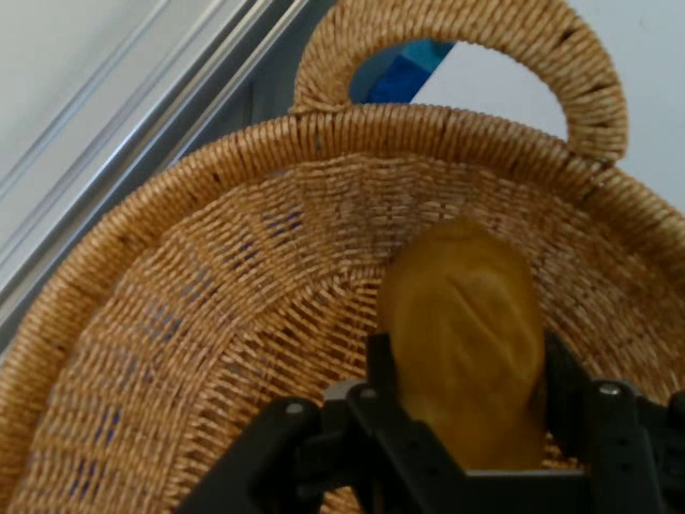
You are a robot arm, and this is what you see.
- Please estimate how far the yellow-brown vegetable seen at (466, 333) lies from the spot at (321, 79). A rough figure will do.
- 12 cm.
- Say which is nearer to the lens: the spot at (663, 29) or the yellow-brown vegetable seen at (466, 333).
- The yellow-brown vegetable seen at (466, 333).
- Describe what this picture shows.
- A black gripper holds a rounded yellow-brown object over a woven basket with a looped handle.
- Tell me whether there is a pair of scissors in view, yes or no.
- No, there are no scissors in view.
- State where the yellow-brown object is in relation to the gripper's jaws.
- The yellow-brown object is between the jaws of the black gripper.
- Compare the depth of the spot at (656, 26) and the woven basket floor seen at (215, 354); which is closer to the camera?
- The woven basket floor seen at (215, 354).
- please estimate depth for the spot at (580, 283)
A rough figure will do.
- 25 cm.
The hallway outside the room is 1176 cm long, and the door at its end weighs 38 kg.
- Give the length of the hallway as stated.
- 1176 cm
